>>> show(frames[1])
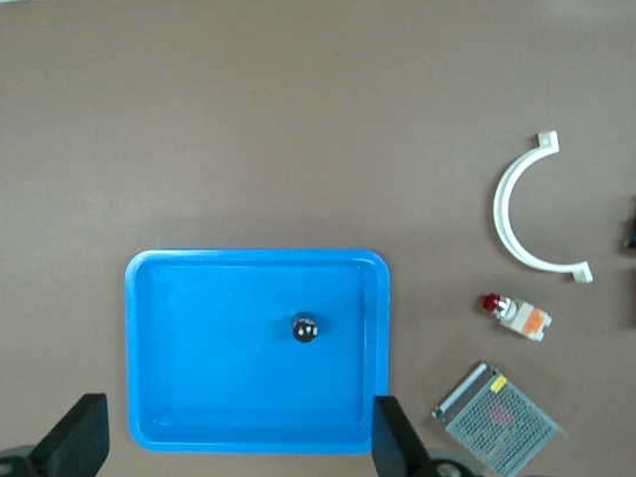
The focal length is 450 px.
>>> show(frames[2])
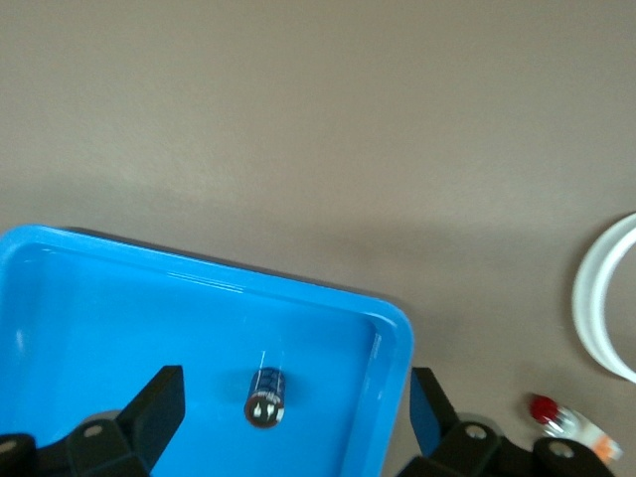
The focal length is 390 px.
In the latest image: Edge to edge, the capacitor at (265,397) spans 2.8 centimetres.
